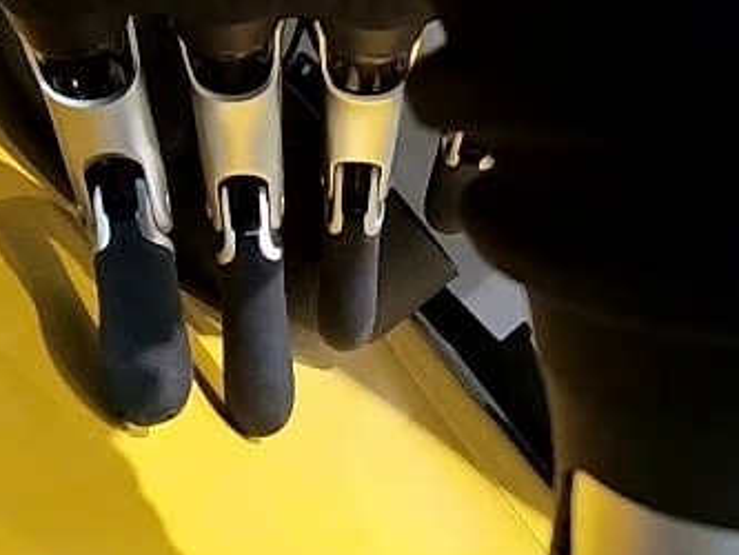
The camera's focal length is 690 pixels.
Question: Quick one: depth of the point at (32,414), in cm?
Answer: Approximately 9.0 cm.

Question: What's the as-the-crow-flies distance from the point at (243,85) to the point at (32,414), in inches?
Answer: Approximately 2.7 in.

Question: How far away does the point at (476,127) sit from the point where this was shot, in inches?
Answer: Approximately 2.6 in.

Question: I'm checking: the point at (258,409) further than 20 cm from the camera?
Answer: No.

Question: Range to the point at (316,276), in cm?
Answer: Approximately 19.5 cm.

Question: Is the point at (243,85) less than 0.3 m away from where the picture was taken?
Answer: Yes.

